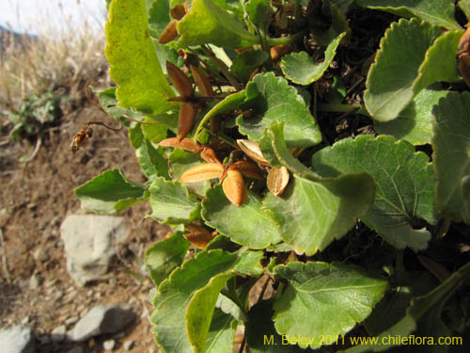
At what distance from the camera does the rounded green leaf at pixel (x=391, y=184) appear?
0.114 meters

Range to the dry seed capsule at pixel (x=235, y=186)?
0.122 meters

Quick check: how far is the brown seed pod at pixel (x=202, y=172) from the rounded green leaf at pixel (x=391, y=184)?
0.045 meters

